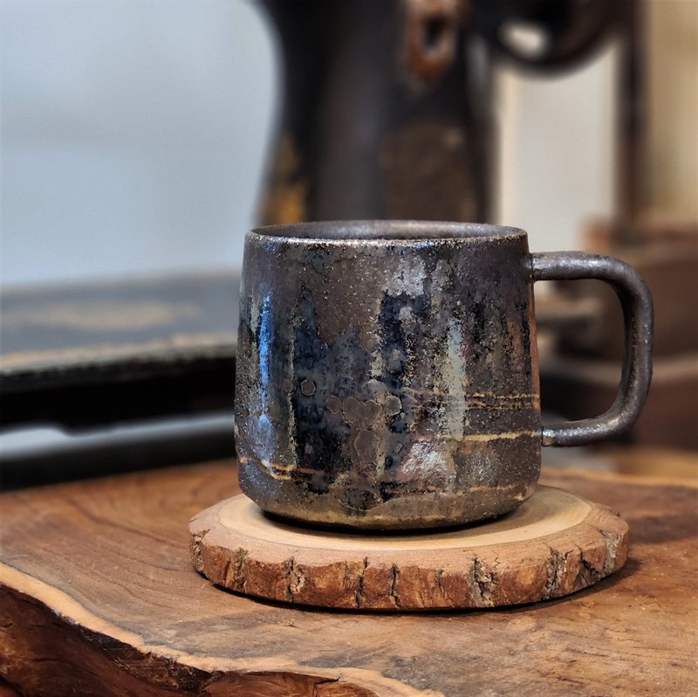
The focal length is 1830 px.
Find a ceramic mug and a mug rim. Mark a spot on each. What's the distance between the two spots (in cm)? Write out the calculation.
Ceramic mug: pixel (406, 371), depth ≈ 51.0 cm
Mug rim: pixel (384, 231), depth ≈ 57.3 cm
Offset across the image ≈ 4.3 cm
Depth offset = 57.3 − 51.0 = 6.3 cm
Straight-line distance = √(offset across the image² + depth offset²) = √(4.3² + 6.3²) = 7.6 cm
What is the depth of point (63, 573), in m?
0.538
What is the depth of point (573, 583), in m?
0.513
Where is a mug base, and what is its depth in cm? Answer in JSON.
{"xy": [385, 510], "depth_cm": 51.3}
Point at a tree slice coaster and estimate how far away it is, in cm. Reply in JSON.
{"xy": [413, 560], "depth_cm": 50.2}
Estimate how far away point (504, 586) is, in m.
0.502
